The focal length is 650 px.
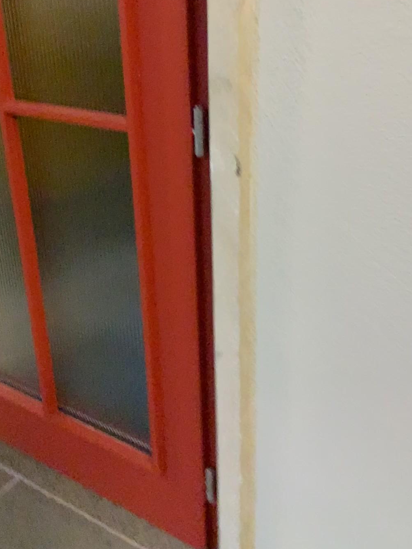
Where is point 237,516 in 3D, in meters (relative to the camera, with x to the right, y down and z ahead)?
(0.07, 0.52, 1.45)

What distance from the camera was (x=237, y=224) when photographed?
3.69ft

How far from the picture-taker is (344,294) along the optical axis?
3.61 feet

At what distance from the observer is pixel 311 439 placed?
1.27 m

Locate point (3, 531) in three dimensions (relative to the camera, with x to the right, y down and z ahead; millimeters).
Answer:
(-543, 688, 1794)

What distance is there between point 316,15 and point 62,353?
177 cm

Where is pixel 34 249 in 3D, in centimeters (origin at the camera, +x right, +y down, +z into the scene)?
(-70, -10, 266)

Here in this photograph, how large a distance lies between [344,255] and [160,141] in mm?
440

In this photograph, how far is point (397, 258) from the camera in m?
1.02

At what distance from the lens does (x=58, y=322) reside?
248 centimetres

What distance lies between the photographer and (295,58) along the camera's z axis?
981 millimetres

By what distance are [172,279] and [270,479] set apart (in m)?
0.46

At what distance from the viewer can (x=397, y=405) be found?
1127 millimetres

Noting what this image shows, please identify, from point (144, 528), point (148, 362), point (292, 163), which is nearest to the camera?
point (292, 163)

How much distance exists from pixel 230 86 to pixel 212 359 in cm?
62

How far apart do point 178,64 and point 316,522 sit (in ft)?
3.08

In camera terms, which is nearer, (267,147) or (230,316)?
(267,147)

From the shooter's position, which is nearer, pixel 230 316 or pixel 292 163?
pixel 292 163

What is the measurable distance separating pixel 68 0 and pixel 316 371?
2403 mm

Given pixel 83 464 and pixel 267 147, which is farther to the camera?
pixel 83 464

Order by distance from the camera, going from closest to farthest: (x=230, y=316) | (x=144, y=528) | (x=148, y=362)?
(x=230, y=316) → (x=148, y=362) → (x=144, y=528)

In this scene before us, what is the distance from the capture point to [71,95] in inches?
120

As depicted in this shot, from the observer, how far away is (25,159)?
9.56 ft
